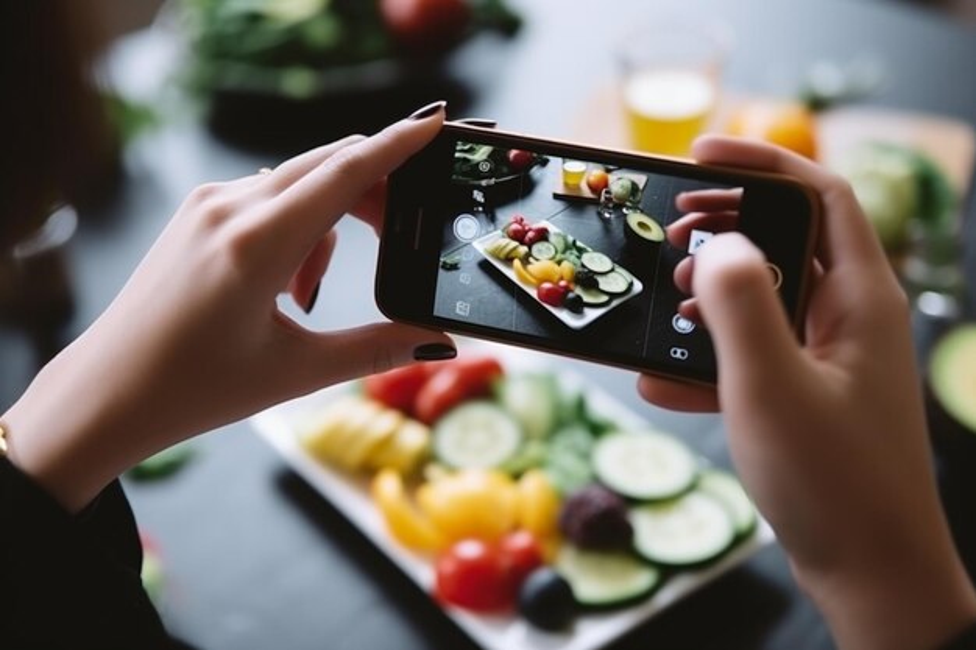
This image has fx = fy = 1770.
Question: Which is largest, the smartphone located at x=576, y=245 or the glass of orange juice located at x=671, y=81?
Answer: Going with the smartphone.

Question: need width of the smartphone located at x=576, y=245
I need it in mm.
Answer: It's about 76 mm across.

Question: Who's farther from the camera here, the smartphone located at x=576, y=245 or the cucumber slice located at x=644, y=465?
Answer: My answer is the cucumber slice.

